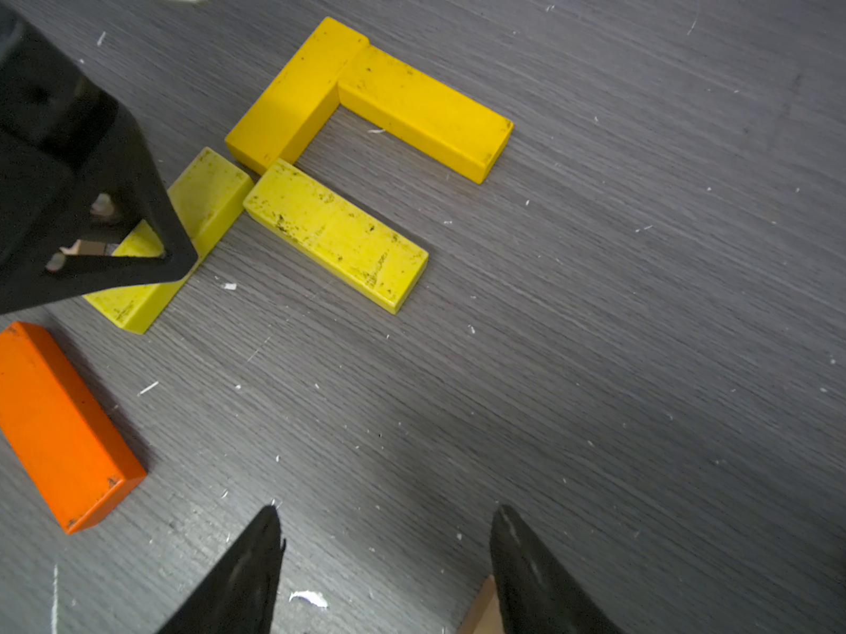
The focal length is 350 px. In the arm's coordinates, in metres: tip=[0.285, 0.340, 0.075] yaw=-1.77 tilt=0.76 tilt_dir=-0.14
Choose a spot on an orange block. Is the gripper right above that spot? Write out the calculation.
Orange block: pixel (52, 422)
Where the gripper would land: (405, 489)
Offset right in the image ≈ -0.147 m
Offset up in the image ≈ 0.024 m
Image right, in the arm's axes = (cos(yaw), sin(yaw)) = (cos(-1.77), sin(-1.77)) = (-0.198, -0.980)
Image up, in the arm's axes = (-sin(yaw), cos(yaw)) = (0.980, -0.198)
Move = offset right · image right + offset up · image up = -0.147 · (-0.198, -0.980) + 0.024 · (0.980, -0.198) = (0.053, 0.139) m
Target = tip + move = (0.285, 0.340) + (0.053, 0.139) = (0.338, 0.479) m
Length of the move = √(0.053² + 0.139²) = 0.149 m
Lined up (within 0.02 m)? 0.149 ≥ 0.02, so no
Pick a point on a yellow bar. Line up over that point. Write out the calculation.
Yellow bar: pixel (425, 110)
Where the gripper would land: (405, 489)
Offset right in the image ≈ 0.012 m
Offset up in the image ≈ 0.170 m
Image right, in the arm's axes = (cos(yaw), sin(yaw)) = (cos(-1.77), sin(-1.77)) = (-0.198, -0.980)
Image up, in the arm's axes = (-sin(yaw), cos(yaw)) = (0.980, -0.198)
Move = offset right · image right + offset up · image up = 0.012 · (-0.198, -0.980) + 0.170 · (0.980, -0.198) = (0.164, -0.045) m
Target = tip + move = (0.285, 0.340) + (0.164, -0.045) = (0.449, 0.295) m
Length of the move = √(0.164² + (-0.045)²) = 0.170 m
Already lined up (within 0.02 m)? 0.170 ≥ 0.02, so no
